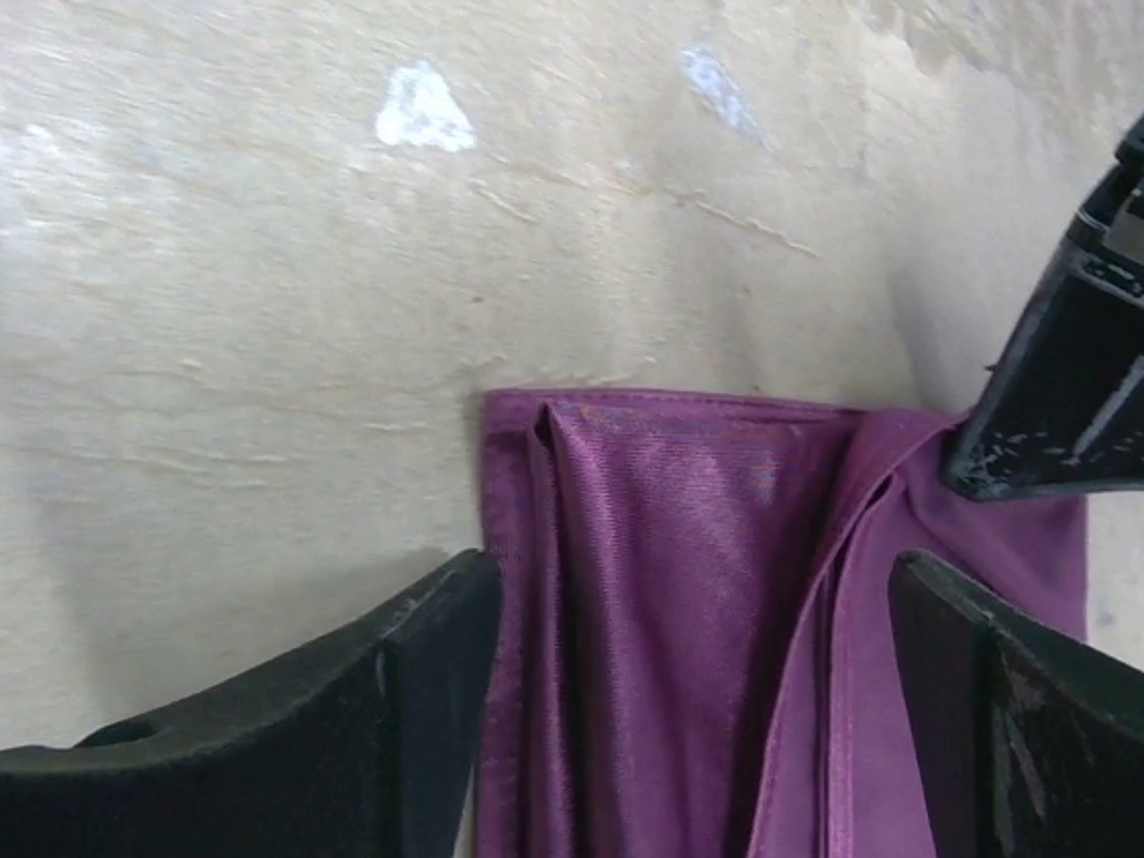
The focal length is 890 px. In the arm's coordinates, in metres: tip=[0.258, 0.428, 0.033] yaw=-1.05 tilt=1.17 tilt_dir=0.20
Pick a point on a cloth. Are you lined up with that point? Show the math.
Cloth: at (700, 803)
Going straight down, the gripper lands at: (627, 573)
Error right in the picture ≈ 0.019 m
Error up in the picture ≈ -0.044 m
Picture right, in the arm's axes = (cos(yaw), sin(yaw)) = (cos(-1.05), sin(-1.05)) = (0.498, -0.867)
Picture up, in the arm's axes = (-sin(yaw), cos(yaw)) = (0.867, 0.498)
Move = error right × picture right + error up × picture up = 0.019 × (0.498, -0.867) + (-0.044) × (0.867, 0.498) = (-0.029, -0.038) m
New position = tip + move = (0.258, 0.428) + (-0.029, -0.038) = (0.229, 0.390) m
Distance to move = √((-0.029)² + (-0.038)²) = 0.048 m
Lined up (within 0.02 m)? 0.048 ≥ 0.02, so no
